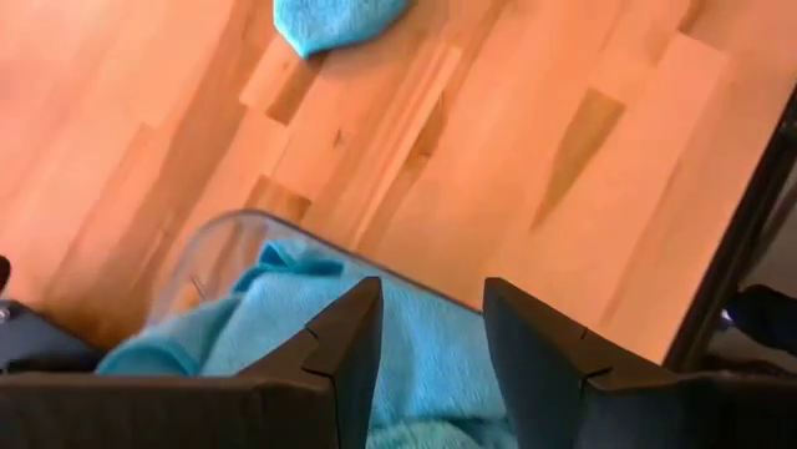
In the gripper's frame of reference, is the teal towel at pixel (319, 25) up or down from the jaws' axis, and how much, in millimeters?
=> up: 94 mm
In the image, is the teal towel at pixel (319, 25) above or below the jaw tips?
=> above
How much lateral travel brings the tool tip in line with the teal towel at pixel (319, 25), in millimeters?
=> left: 70 mm
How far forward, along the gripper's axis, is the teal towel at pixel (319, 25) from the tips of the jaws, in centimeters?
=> 22.5 cm
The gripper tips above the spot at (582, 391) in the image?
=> yes
